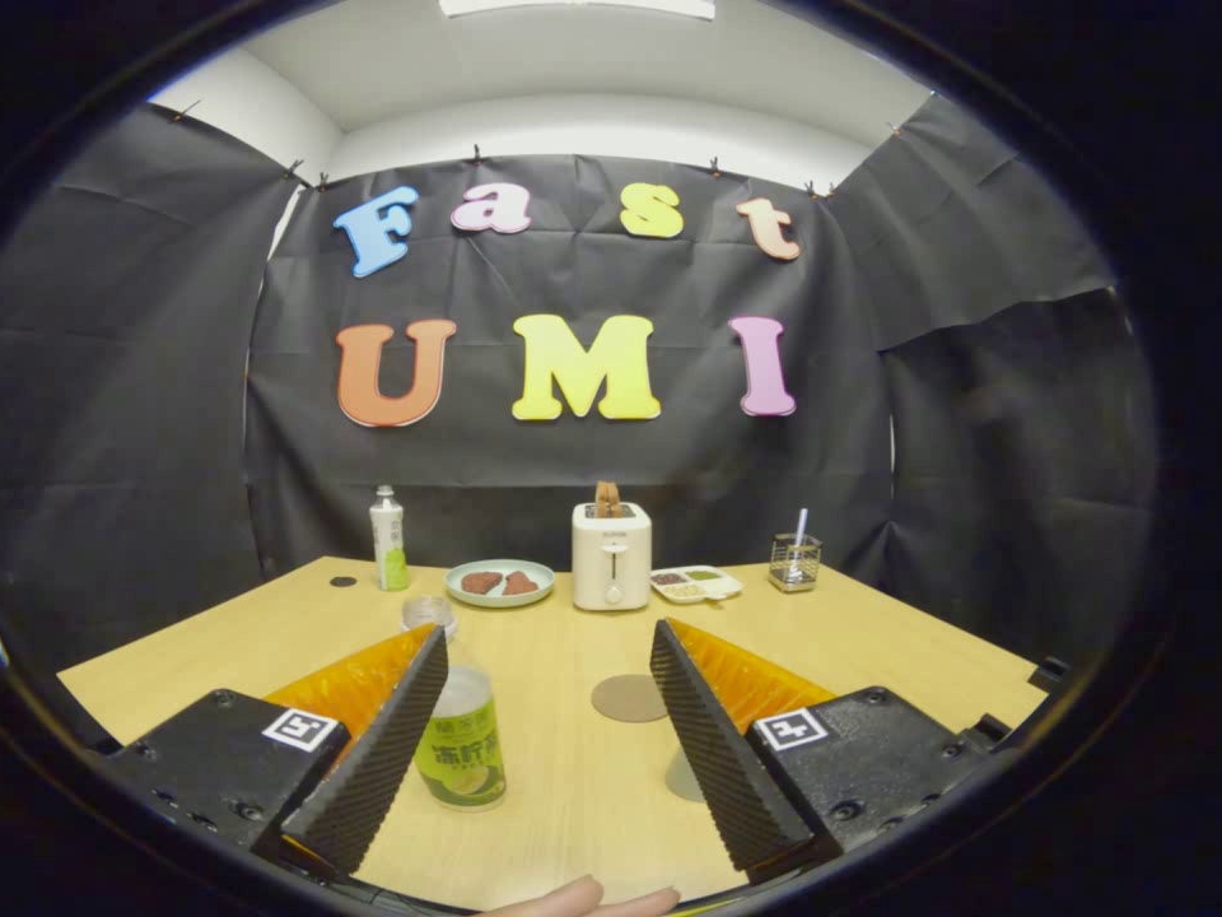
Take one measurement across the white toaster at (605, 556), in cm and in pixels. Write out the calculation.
Actual span ≈ 11.7 cm
Opposite edges: (573, 556), (651, 556)
Apparent span = 651 - 573 = 78 px
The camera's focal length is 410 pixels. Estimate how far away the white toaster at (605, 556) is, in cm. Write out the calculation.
Depth = focal length · actual span / apparent span = 410 · 11.7 / 78 = 61.5 cm
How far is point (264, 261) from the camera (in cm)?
79.4
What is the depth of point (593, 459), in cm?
91.2
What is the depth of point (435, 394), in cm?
91.5
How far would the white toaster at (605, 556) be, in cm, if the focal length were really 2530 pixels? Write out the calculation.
Depth = focal length · actual span / apparent span = 2530 · 11.7 / 78 = 379.5 cm
